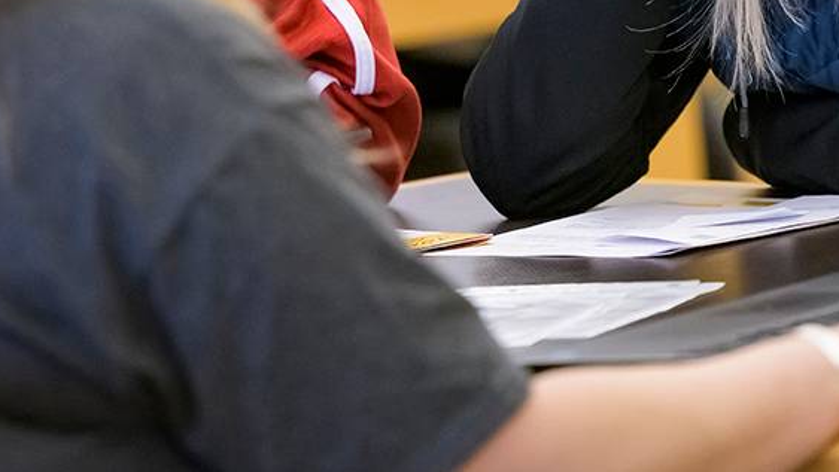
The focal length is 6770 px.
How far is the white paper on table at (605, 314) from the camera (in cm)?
351.0
